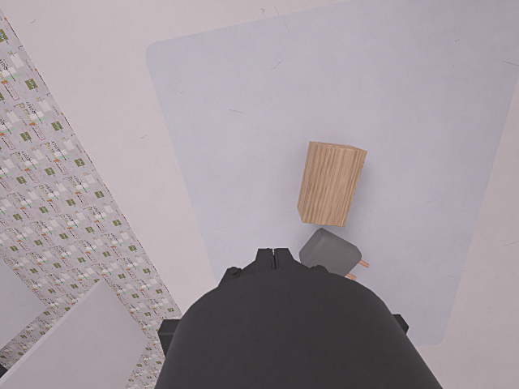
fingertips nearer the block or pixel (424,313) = the block
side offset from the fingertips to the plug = right by 57 mm
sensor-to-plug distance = 176 mm
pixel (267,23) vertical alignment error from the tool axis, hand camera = up by 140 mm
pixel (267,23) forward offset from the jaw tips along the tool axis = 69 mm
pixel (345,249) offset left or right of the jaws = right by 69 mm
